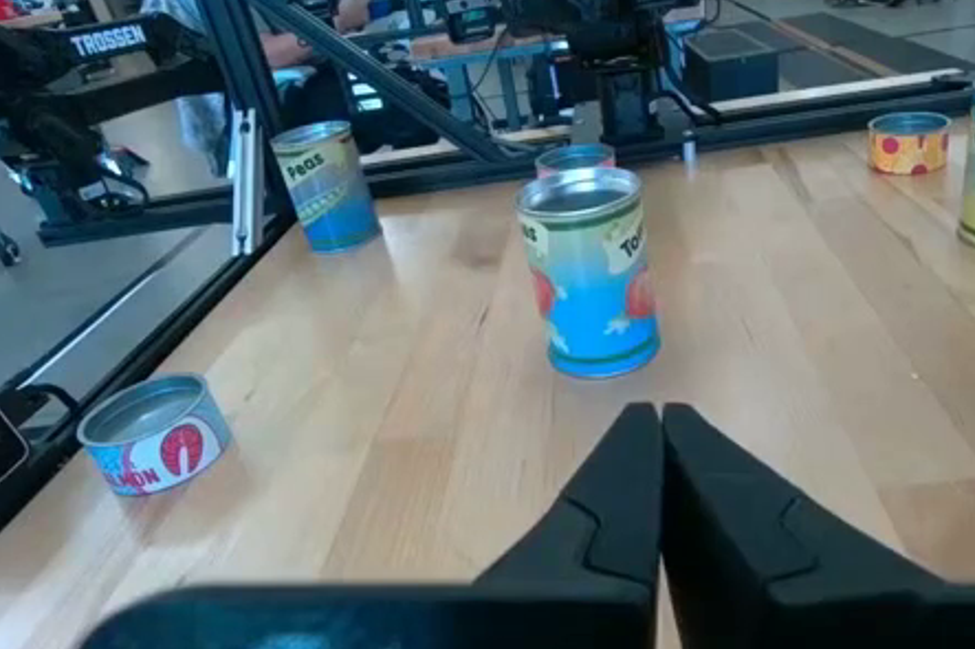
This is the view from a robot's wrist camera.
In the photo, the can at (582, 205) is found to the left of the gripper.
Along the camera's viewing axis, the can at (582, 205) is 365 mm out.
